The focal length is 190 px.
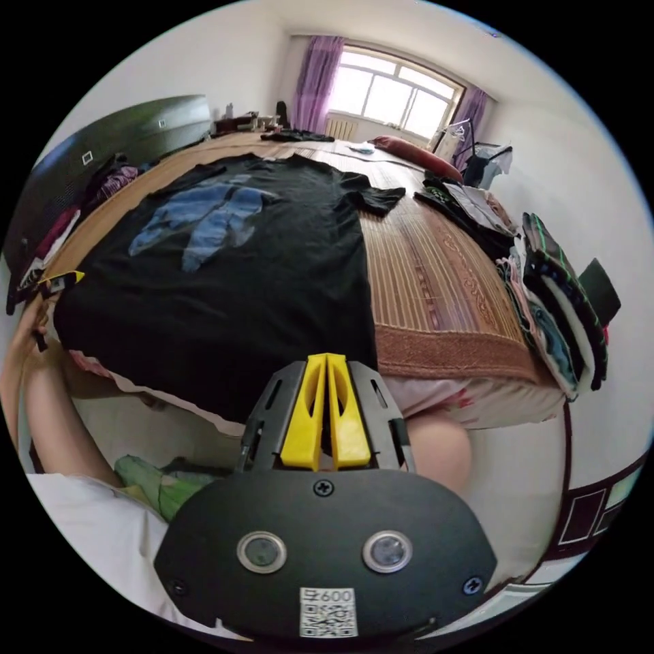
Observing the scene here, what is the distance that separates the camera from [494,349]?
0.841 feet

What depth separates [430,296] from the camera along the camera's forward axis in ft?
1.037

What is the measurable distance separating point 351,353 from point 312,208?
38.8 centimetres

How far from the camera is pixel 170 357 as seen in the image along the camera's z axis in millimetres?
215

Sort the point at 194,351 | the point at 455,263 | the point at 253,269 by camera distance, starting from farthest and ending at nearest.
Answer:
the point at 455,263
the point at 253,269
the point at 194,351

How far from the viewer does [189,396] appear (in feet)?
0.739

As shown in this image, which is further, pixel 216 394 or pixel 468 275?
pixel 468 275

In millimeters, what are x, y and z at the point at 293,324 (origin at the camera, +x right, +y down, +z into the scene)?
(-42, -14, 256)

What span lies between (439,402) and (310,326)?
0.229m

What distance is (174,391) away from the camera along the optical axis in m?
0.221

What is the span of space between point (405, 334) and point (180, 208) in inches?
24.48

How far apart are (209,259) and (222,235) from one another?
3.01 inches

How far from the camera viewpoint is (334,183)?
537 millimetres

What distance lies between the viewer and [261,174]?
1.738ft

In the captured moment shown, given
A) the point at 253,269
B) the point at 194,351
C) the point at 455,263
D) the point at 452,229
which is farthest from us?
the point at 452,229

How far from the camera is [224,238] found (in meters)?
0.322

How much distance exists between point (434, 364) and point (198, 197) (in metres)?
0.698

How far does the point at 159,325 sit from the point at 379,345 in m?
0.322

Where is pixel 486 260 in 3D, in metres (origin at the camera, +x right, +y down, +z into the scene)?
(0.468, -0.215, 0.415)

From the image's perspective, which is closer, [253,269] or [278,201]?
[253,269]

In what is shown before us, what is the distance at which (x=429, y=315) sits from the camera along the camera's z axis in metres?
0.295

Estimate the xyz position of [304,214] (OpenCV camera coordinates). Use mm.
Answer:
(-50, -280, 397)
